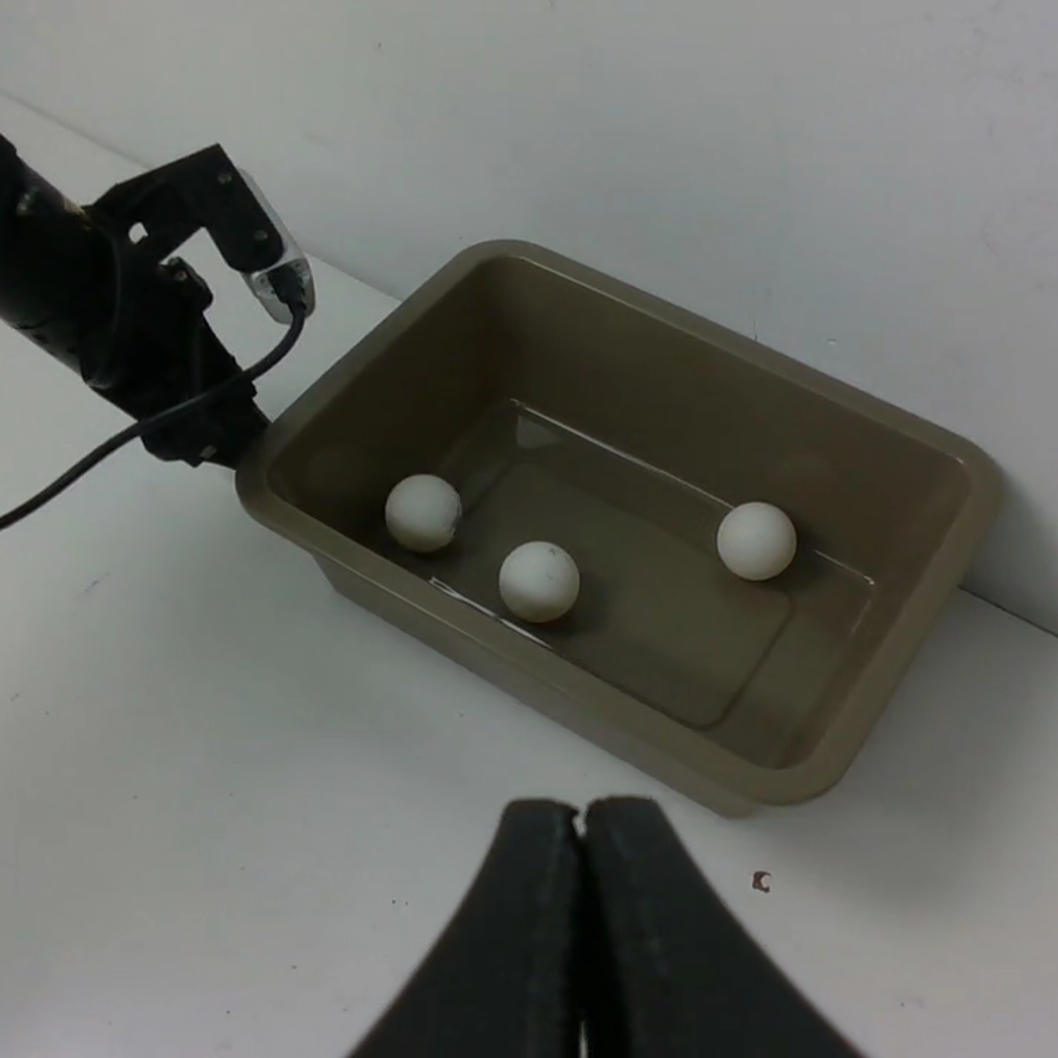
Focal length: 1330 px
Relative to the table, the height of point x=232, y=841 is 0 mm.
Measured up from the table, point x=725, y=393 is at 71 mm.
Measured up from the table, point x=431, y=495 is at 29 mm.
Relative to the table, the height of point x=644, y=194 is 153 mm.
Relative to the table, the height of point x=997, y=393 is 129 mm.
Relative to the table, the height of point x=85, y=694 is 0 mm.
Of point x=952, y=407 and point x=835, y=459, point x=952, y=407 is higher.
